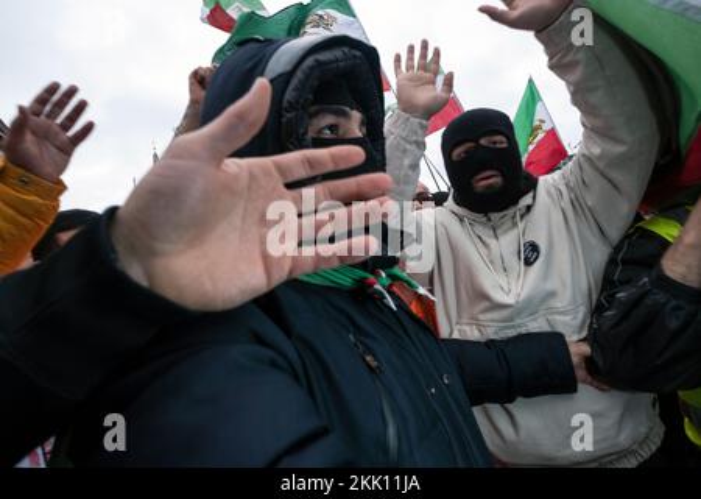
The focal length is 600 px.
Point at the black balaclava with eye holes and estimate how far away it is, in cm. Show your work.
Position in the image: (485, 161)
Endpoints: (468, 111), (502, 211)
Span in pixels = √((502 - 468)² + (211 - 111)²) = 106 px
Real span ≈ 30.4 cm
Distance = focal length · real span / span in pixels = 600 · 30.4 / 106 = 172.1 cm
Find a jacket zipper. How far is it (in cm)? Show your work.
Position in the image: (383, 401)
Endpoints: (352, 334), (398, 463)
Span in pixels = √((398 - 352)² + (463 - 334)²) = 137 px
Real span ≈ 17.0 cm
Distance = focal length · real span / span in pixels = 600 · 17.0 / 137 = 74.5 cm
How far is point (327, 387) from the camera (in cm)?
74.4
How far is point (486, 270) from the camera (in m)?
1.53
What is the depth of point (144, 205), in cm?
63.9
